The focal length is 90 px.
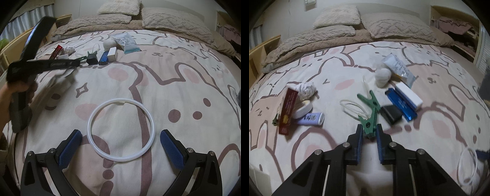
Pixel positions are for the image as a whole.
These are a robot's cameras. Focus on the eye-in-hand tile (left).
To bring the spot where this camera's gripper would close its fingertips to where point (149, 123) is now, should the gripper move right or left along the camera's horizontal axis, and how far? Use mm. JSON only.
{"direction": "right", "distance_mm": 33}

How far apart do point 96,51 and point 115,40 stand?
0.071 meters

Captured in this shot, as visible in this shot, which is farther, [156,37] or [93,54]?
[156,37]

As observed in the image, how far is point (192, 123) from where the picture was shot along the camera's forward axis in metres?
0.099

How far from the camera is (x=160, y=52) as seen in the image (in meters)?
0.251

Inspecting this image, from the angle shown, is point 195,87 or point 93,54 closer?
point 195,87

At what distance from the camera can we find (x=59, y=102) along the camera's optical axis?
0.457 ft

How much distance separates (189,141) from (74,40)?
0.765 meters

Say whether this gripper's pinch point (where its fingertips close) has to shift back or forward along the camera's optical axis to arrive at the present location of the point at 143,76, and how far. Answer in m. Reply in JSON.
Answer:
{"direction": "forward", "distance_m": 0.040}

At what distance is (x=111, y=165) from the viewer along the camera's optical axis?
0.081 metres

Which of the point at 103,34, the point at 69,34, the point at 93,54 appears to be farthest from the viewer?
the point at 69,34

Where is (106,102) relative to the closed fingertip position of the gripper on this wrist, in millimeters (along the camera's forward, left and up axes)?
(0, 22, 39)

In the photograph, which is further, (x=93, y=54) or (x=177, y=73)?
(x=93, y=54)

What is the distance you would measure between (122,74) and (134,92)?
0.055 meters

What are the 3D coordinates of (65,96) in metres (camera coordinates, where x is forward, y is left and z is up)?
(0.147, 0.103, 0.014)

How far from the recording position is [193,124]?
98 millimetres

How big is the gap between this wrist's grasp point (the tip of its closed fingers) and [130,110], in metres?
0.031

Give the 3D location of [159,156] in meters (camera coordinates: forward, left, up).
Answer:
(0.083, -0.041, -0.056)

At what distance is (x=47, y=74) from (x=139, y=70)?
0.980ft

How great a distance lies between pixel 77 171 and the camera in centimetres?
7.4

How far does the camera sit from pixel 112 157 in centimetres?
8.4

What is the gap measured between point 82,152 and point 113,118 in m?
0.056

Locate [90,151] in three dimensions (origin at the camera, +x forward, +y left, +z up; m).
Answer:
(0.090, 0.034, -0.053)

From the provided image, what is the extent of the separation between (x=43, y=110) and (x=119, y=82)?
0.153 m

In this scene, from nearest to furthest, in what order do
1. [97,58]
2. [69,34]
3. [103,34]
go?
[97,58] → [103,34] → [69,34]

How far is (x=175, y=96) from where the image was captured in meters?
0.133

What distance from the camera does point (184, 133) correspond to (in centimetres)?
9.4
